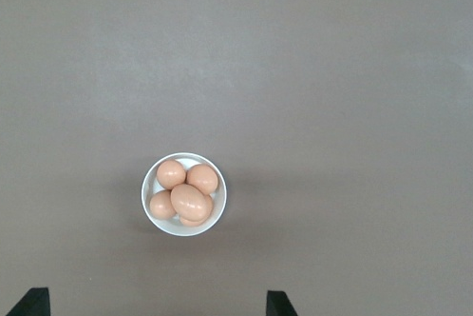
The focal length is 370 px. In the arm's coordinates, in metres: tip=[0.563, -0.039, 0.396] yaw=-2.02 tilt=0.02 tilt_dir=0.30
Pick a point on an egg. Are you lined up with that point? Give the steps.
Egg: pixel (171, 171)
Spot straight below the gripper: (178, 181)
Offset right in the picture ~ -0.010 m
Offset up in the picture ~ 0.013 m
Picture right, in the arm's axes = (cos(yaw), sin(yaw)) = (cos(-2.02), sin(-2.02)) = (-0.434, -0.901)
Picture up, in the arm's axes = (-sin(yaw), cos(yaw)) = (0.901, -0.434)
Move = offset right * picture right + offset up * picture up = -0.010 * (-0.434, -0.901) + 0.013 * (0.901, -0.434) = (0.016, 0.003) m
Target = tip + move = (0.563, -0.039) + (0.016, 0.003) = (0.579, -0.036) m
Length of the move = sqrt(0.016**2 + 0.003**2) = 0.016 m
Lined up (within 0.02 m)? 0.016 < 0.02, so yes
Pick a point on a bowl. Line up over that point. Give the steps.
Bowl: pixel (150, 187)
Spot straight below the gripper: (178, 181)
Offset right in the picture ~ -0.042 m
Offset up in the picture ~ -0.012 m
Picture right, in the arm's axes = (cos(yaw), sin(yaw)) = (cos(-2.02), sin(-2.02)) = (-0.434, -0.901)
Picture up, in the arm's axes = (-sin(yaw), cos(yaw)) = (0.901, -0.434)
Move = offset right * picture right + offset up * picture up = -0.042 * (-0.434, -0.901) + (-0.012) * (0.901, -0.434) = (0.007, 0.043) m
Target = tip + move = (0.563, -0.039) + (0.007, 0.043) = (0.570, 0.004) m
Length of the move = sqrt(0.007**2 + 0.043**2) = 0.044 m
Already lined up (within 0.02 m)? 0.044 >= 0.02, so no
